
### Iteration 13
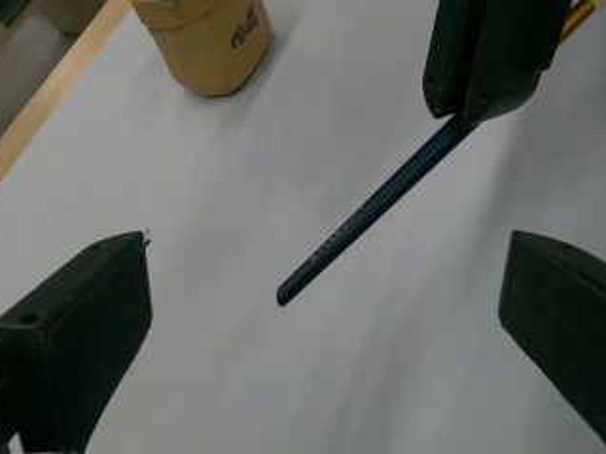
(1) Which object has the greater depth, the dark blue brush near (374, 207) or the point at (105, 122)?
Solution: point at (105, 122)

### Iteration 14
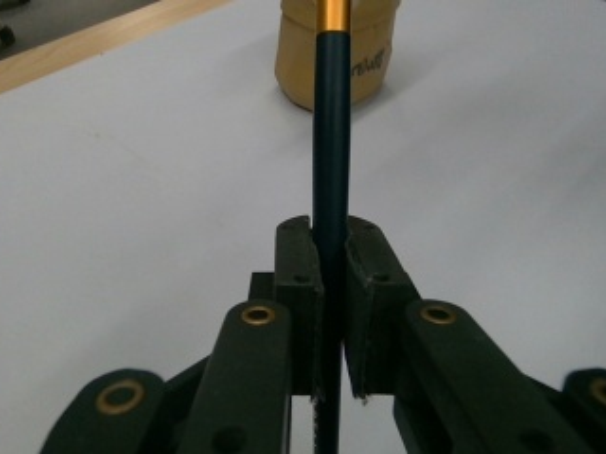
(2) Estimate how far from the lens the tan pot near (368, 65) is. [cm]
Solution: 27.4
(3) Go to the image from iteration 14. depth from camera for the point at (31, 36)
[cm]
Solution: 151.0
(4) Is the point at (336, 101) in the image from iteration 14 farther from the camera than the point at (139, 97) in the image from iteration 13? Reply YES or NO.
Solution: NO
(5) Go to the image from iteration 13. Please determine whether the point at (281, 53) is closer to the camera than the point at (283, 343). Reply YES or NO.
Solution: NO
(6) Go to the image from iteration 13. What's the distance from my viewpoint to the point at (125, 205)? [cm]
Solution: 28.2
